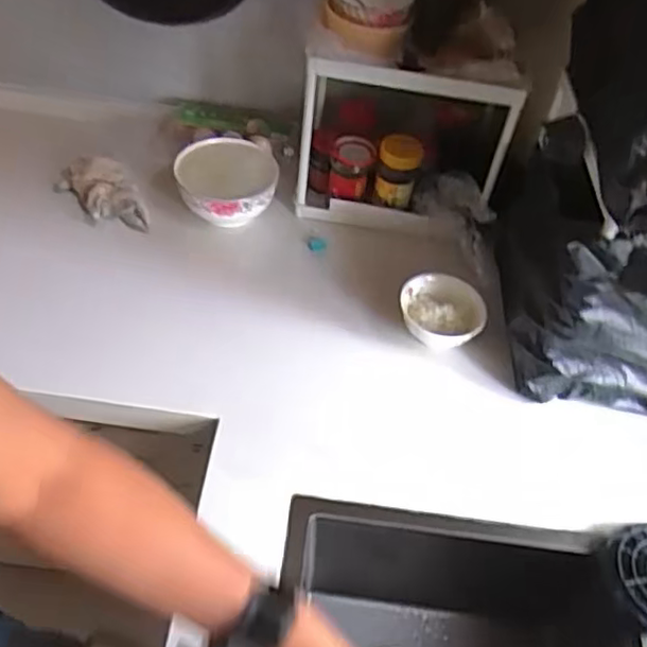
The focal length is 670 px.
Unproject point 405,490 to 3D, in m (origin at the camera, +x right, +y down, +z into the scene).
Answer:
(0.121, 0.246, 0.984)

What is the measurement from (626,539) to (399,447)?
1.092 feet

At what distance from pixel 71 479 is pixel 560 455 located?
73.8 cm

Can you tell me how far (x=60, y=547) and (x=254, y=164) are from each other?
74.9 cm

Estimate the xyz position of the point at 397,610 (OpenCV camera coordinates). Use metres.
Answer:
(0.098, 0.381, 0.888)

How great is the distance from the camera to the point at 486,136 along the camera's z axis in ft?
3.191

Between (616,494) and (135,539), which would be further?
(616,494)

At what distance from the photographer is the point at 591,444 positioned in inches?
38.06

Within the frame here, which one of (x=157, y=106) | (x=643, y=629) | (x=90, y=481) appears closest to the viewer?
(x=90, y=481)

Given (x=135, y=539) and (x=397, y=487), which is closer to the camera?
(x=135, y=539)

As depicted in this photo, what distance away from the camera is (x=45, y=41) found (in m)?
1.116

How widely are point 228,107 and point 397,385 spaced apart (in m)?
0.552

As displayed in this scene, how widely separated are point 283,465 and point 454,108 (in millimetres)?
600

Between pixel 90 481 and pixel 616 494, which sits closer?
pixel 90 481

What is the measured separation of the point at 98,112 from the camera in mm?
1164

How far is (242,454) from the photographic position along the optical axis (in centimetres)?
102.1

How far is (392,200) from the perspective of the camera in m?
1.035

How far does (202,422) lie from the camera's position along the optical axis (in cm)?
82.3

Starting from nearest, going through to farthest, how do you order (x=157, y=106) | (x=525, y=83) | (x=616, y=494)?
(x=525, y=83) → (x=616, y=494) → (x=157, y=106)

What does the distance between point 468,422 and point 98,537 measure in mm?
635

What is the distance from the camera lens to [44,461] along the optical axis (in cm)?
39.4

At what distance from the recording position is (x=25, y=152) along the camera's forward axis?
1.225 meters

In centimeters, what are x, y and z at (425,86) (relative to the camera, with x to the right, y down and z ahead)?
(13.6, -31.4, 88.6)
